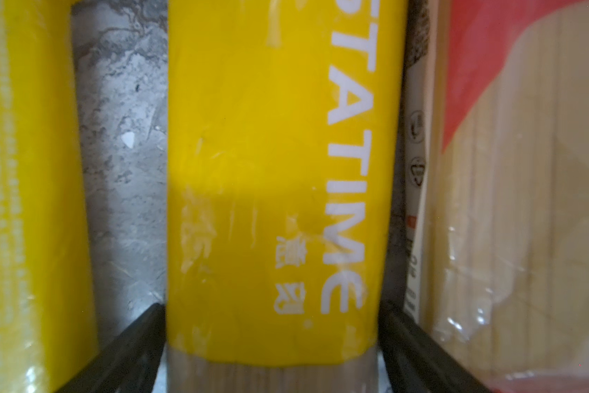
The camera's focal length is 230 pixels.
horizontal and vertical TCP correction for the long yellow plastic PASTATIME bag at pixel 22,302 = 3 inches left, 1 inch up.
